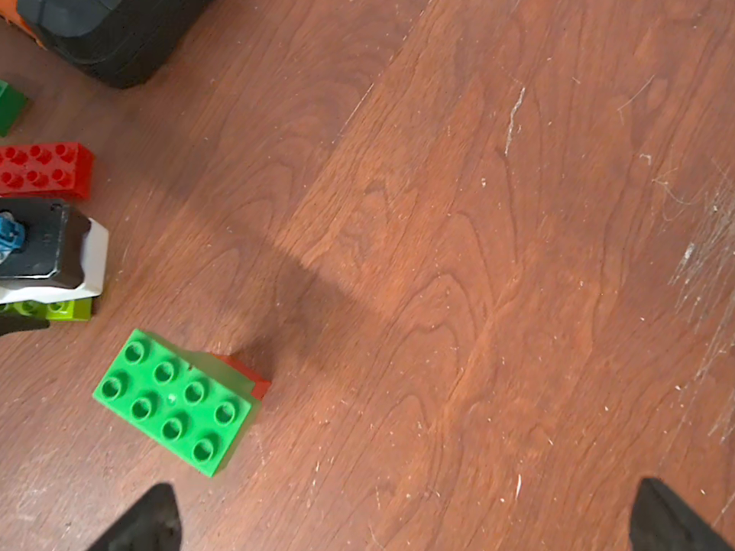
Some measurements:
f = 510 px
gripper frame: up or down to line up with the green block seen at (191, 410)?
You'd move down.
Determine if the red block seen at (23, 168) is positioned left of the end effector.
yep
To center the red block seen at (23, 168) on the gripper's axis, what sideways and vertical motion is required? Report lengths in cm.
Move 25.2 cm to the left and 3.4 cm down.
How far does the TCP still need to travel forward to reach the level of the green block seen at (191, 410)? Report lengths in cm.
That'd be 10.3 cm.
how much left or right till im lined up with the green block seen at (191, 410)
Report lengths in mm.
Looks like 96 mm to the left.
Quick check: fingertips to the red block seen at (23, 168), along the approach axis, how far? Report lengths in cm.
About 24.7 cm.
